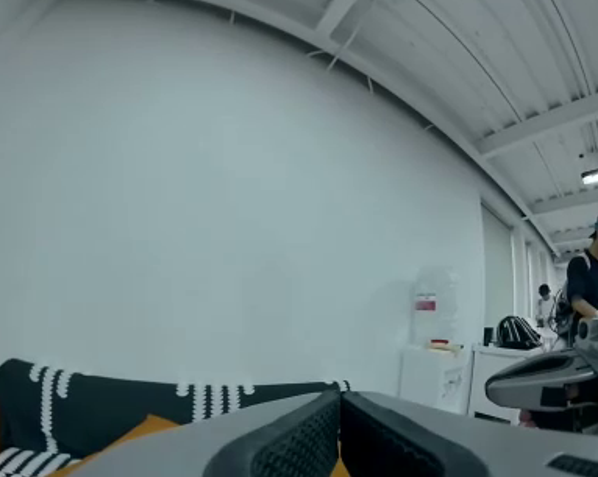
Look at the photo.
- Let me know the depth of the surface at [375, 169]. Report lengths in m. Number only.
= 1.57
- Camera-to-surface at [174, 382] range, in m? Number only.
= 0.81
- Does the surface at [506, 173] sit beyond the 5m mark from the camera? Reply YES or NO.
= NO
